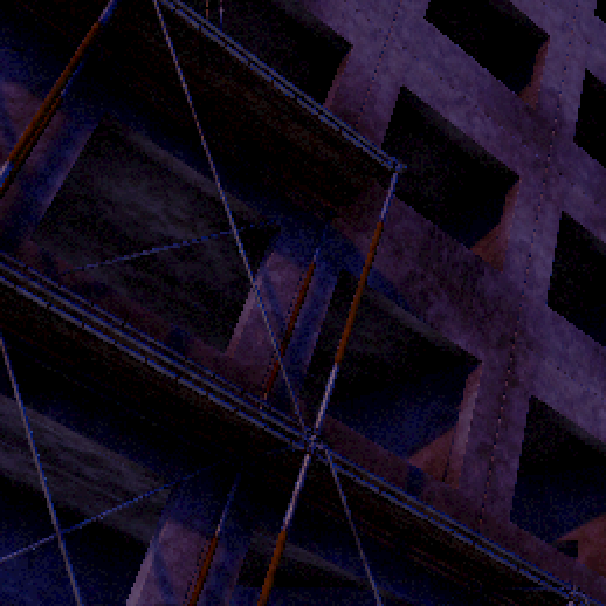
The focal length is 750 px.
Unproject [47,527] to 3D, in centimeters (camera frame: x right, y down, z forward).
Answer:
(-540, 476, 1520)

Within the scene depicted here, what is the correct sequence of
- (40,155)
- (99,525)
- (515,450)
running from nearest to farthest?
(40,155) → (515,450) → (99,525)

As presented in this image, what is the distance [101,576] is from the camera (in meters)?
15.5

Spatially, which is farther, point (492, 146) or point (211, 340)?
point (211, 340)

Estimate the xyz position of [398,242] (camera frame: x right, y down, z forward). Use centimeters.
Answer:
(146, -93, 1201)

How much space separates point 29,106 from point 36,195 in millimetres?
1210

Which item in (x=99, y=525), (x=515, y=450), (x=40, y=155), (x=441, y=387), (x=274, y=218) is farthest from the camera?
(x=99, y=525)

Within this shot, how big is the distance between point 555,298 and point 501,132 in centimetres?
495

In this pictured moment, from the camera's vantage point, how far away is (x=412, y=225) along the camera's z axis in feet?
40.4

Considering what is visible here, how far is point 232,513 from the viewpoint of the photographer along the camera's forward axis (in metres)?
8.98

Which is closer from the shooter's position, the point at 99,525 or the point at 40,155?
the point at 40,155

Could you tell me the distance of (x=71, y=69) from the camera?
7.59m

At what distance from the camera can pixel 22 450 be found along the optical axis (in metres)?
11.6

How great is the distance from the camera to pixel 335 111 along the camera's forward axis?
1213cm

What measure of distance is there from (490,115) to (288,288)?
620cm

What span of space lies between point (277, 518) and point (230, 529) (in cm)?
68

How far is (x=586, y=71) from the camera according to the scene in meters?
16.8

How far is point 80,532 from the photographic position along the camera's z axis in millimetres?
15546

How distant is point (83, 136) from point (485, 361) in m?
7.06

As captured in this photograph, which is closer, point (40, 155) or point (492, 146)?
point (40, 155)

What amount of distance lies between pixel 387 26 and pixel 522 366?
249 inches

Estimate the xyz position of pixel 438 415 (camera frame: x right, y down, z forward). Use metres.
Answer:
(2.29, 1.96, 13.10)

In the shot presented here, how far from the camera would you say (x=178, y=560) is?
8.41 m
